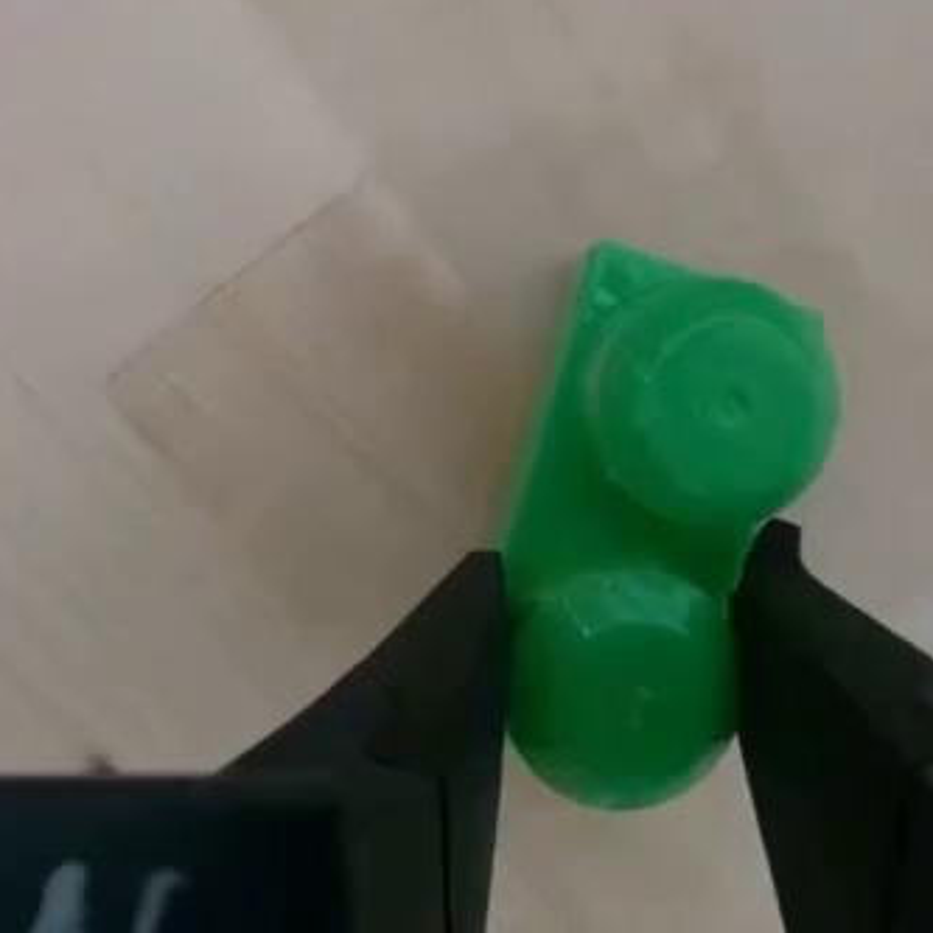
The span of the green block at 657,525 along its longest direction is 5.7 cm.
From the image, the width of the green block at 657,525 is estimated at 2.7 cm.
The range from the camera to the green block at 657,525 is 10.1 cm.
